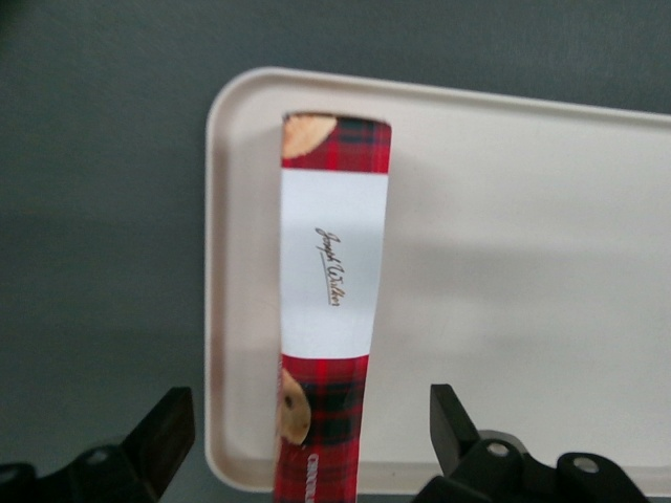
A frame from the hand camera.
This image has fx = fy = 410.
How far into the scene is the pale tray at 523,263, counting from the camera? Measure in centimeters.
roughly 24.8 centimeters
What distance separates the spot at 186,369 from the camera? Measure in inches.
roughly 9.8 inches
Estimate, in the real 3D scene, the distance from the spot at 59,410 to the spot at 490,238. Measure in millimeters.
roughly 282 millimeters
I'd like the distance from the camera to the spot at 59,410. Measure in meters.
roughly 0.247 meters
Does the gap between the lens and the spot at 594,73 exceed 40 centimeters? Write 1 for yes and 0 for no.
0
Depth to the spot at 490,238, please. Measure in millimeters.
roughly 242 millimeters
